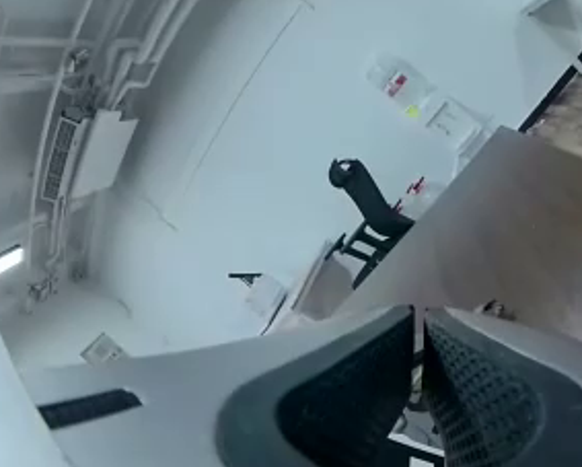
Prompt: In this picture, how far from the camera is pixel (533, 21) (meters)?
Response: About 1.39 m.

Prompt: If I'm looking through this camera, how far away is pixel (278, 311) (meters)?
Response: I'd say 2.43 m.

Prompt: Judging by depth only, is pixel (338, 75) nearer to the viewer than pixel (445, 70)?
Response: no

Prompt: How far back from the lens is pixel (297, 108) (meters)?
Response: Looks like 2.42 m.

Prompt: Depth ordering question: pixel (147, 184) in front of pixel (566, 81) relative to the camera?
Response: no

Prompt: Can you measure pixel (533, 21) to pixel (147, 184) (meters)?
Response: ~3.83 m

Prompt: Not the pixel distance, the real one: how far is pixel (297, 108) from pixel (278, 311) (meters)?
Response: Roughly 1.55 m in a straight line.

